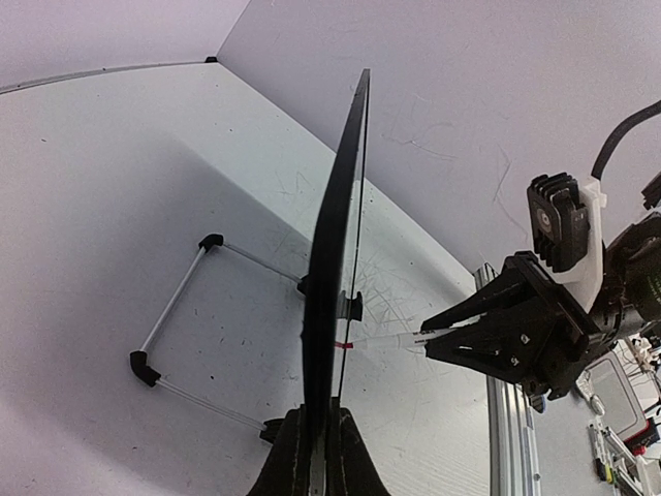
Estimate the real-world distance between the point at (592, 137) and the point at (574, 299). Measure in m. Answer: Somewhere around 0.553 m.
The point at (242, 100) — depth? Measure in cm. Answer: Depth: 58.9 cm.
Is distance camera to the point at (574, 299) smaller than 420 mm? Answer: Yes.
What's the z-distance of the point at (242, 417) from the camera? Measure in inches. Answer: The camera is 8.9 in from the point at (242, 417).
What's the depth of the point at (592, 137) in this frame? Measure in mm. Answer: Approximately 529 mm.
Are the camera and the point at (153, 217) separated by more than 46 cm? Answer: No.
